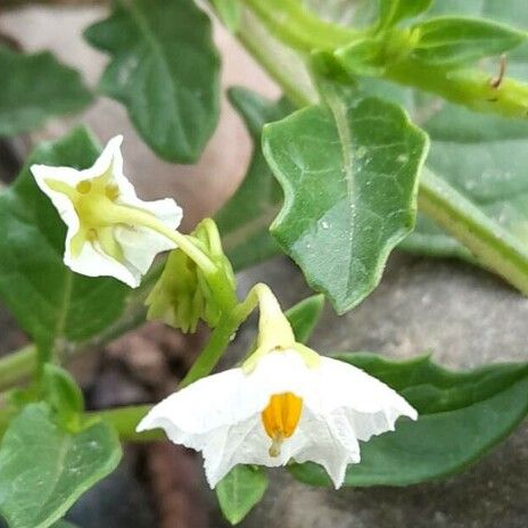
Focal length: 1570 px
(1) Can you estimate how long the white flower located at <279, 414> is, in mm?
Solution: 17
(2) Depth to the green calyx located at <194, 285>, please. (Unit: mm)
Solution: 106
